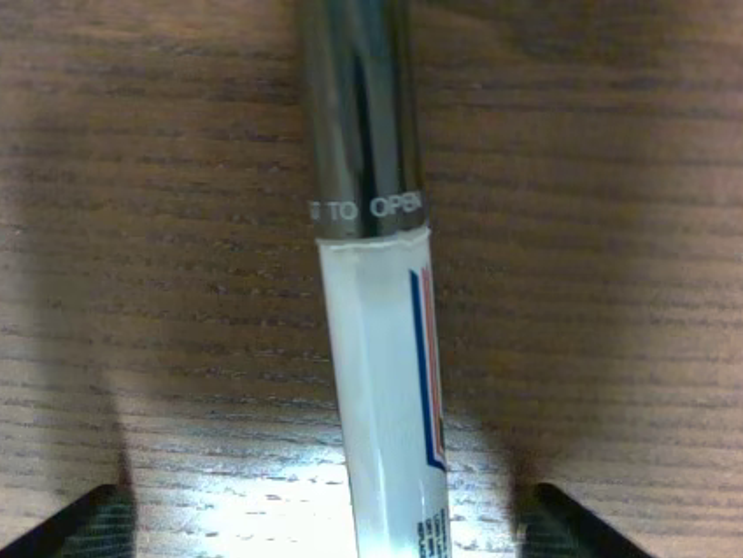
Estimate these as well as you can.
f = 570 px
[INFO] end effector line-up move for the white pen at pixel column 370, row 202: 0.01 m to the right, 0.05 m up
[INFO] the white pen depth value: 0.07 m
